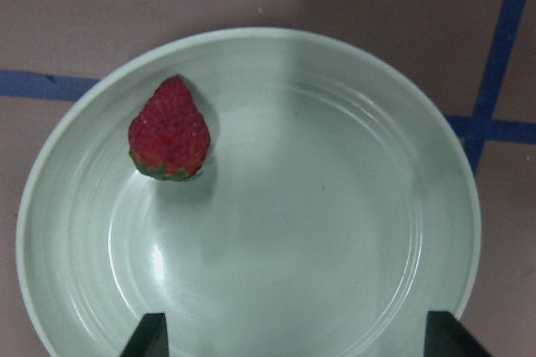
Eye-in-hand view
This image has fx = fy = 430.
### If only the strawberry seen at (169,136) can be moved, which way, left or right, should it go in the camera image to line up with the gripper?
right

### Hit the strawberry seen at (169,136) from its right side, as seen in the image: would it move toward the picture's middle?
no

